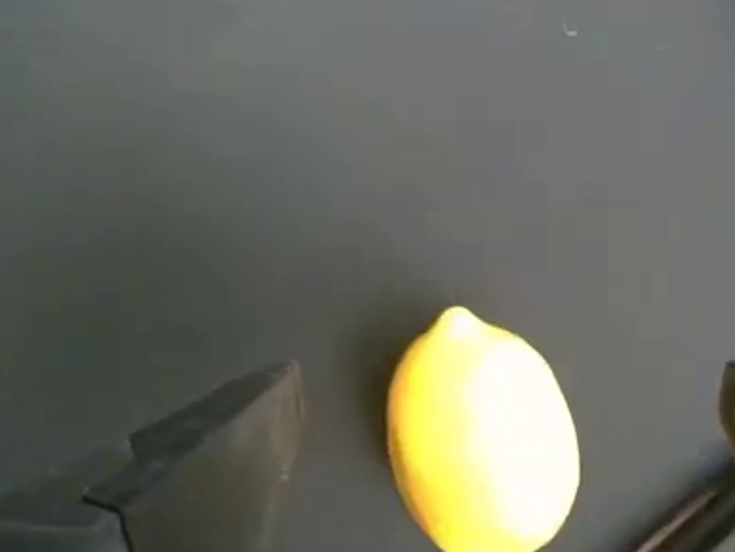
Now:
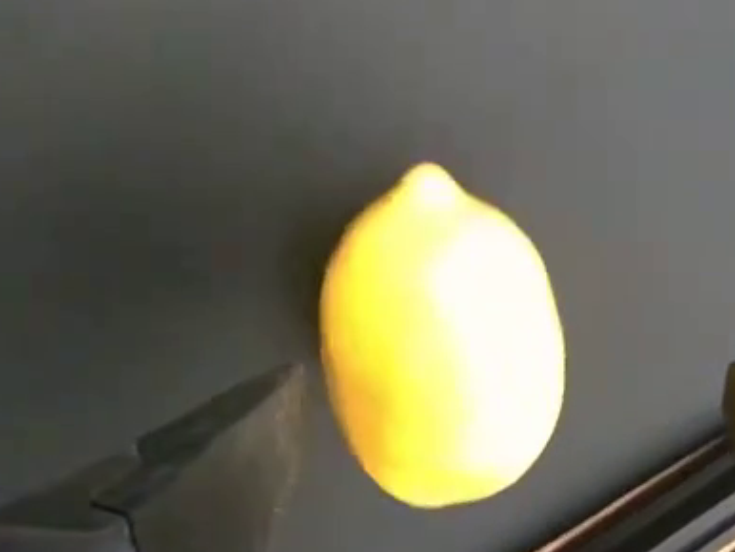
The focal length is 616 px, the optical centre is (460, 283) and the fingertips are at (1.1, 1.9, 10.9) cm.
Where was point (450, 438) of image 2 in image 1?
[494, 512]
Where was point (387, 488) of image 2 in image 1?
out of view
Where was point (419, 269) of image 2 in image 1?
[459, 386]
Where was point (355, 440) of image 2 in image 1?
[421, 519]
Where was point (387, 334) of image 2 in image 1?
[439, 436]
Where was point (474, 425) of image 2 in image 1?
[511, 500]
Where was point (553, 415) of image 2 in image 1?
[572, 489]
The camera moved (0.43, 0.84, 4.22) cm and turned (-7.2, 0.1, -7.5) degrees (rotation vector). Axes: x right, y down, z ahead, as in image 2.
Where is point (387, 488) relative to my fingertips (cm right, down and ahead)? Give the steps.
Same point in image 1: out of view, so can't triangulate
Depth ≈ 12.6 cm
Right of the camera = (x − centre x) × depth / focal length = (387 − 460) × 12.6 / 616 = -1.5 cm
Down from the camera = (y − centre y) × depth / focal length = (488 − 283) × 12.6 / 616 = 4.2 cm
From the fingertips = (right, down, depth) − fingertips = (-1.5, 4.2, 12.6) − (1.1, 1.9, 10.9) = (-2.6, 2.3, 1.7) cm
Is that point where the fingertips would close? no
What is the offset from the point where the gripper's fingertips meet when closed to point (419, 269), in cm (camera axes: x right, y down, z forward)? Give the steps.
Same point in image 1: (459, 386)
Lens distortion: small
Corrected for the turn = (459, 386) rotated by (7.2, -0.1, 7.5) degrees = (450, 307)
Parallax in y = 307 − 269 = 38 px
Pixels from centre = 307 − 283 = 24 px
Depth = (focal length × move down − pixels from centre × move ahead) / parallax = (616 × 0.84 − 24 × 4.22) / 38 = (517.44 − 101.28) / 38 = 416.16 / 38 = 11.0 cm
Right of the camera = (x − centre x) × depth / focal length = (419 − 460) × 11.0 / 616 = -0.7 cm
Down from the camera = (y − centre y) × depth / focal length = (269 − 283) × 11.0 / 616 = -0.2 cm
From the fingertips = (right, down, depth) − fingertips = (-0.7, -0.2, 11.0) − (1.1, 1.9, 10.9) = (-1.8, -2.1, 0.1) cm
Is that point where the fingertips would close? no
